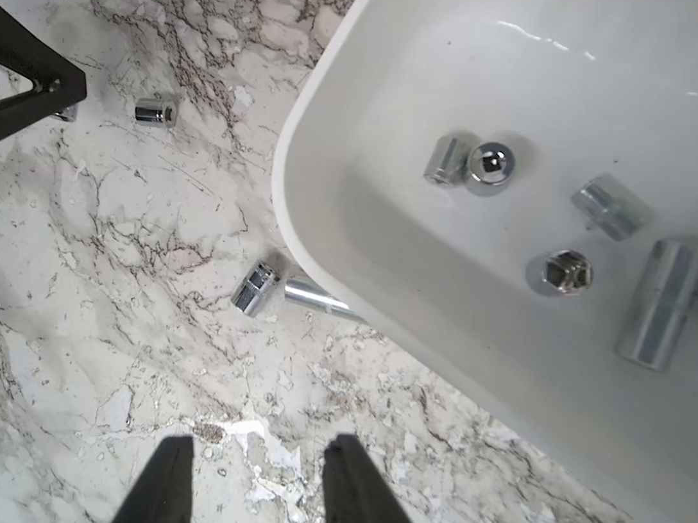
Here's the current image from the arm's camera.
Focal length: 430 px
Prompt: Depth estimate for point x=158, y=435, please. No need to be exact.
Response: 24cm

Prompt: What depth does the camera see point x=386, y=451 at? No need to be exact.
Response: 23cm

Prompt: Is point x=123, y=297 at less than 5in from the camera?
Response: no

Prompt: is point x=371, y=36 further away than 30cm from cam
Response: no

